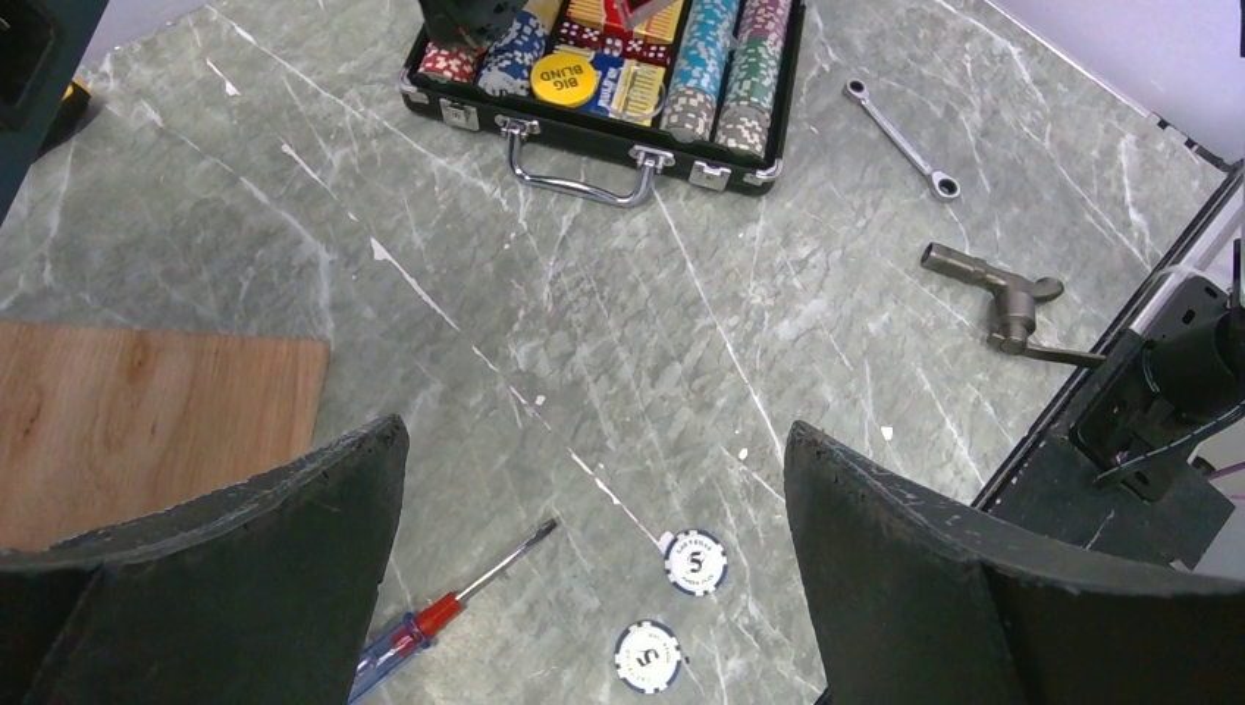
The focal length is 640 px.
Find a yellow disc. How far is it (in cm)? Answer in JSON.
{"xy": [564, 74], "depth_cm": 48.5}
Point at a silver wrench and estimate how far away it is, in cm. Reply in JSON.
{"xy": [944, 187], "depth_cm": 52.9}
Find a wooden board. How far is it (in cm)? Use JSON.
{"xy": [149, 414], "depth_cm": 39.3}
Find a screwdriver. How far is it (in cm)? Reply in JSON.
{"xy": [408, 638], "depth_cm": 35.8}
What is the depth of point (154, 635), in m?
0.068
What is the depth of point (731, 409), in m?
0.443
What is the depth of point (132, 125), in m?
0.480
